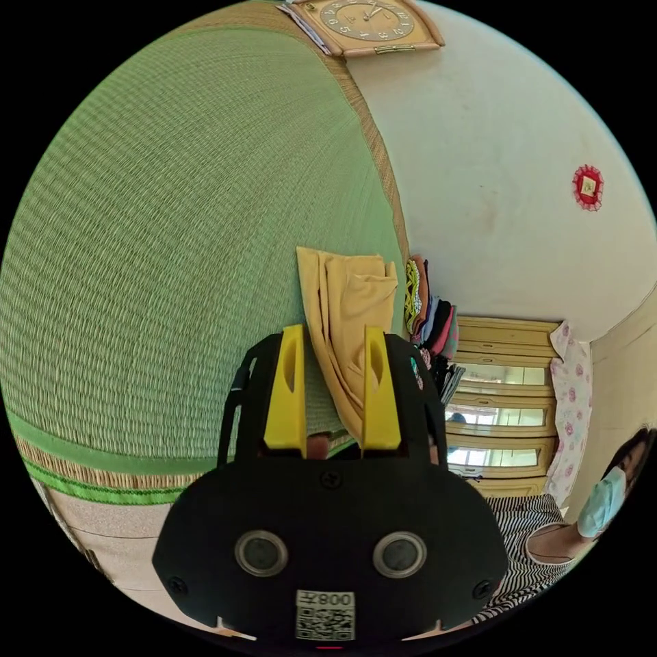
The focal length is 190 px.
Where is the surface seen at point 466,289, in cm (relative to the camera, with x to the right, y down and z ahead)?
(114.8, -37.2, 138.5)

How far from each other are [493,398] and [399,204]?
1.871 metres

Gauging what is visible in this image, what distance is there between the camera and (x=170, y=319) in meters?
0.105

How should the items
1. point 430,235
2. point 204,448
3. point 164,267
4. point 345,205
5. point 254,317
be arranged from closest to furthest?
point 164,267
point 204,448
point 254,317
point 345,205
point 430,235

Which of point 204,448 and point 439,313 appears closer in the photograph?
point 204,448

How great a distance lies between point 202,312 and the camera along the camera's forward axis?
0.420ft

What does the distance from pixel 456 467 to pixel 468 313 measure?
1588 millimetres

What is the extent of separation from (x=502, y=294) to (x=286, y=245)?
186.5 centimetres

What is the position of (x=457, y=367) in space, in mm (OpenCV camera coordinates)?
(961, 257, 1279)

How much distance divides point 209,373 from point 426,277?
4.077 feet

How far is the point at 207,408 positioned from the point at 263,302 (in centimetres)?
11.1

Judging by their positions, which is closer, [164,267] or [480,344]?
[164,267]

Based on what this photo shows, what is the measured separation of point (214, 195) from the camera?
0.119m

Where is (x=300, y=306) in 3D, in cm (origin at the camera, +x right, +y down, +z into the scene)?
(-3.8, -3.3, 23.4)

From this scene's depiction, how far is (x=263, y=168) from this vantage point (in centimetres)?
15.6

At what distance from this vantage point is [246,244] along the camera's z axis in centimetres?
15.9

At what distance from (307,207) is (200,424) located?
27.9 centimetres

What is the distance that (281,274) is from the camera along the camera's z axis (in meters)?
0.202

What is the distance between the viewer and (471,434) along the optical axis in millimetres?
1421

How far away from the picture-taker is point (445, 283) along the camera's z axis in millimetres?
1413

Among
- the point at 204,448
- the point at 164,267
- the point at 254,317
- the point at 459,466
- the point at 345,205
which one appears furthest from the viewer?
the point at 459,466

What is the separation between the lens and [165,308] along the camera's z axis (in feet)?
0.332

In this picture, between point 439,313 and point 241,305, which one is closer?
point 241,305
